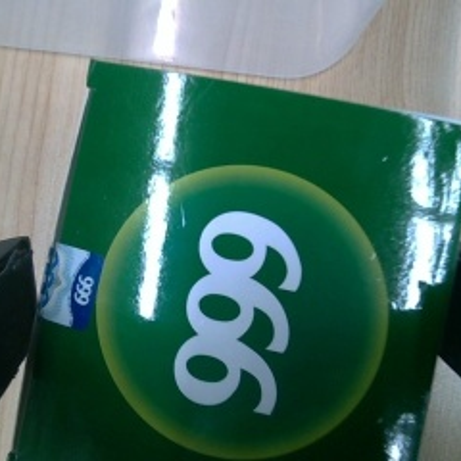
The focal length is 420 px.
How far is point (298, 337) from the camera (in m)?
0.077
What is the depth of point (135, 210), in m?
0.081
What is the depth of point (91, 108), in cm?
8.3
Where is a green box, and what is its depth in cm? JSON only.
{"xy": [248, 273], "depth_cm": 7.8}
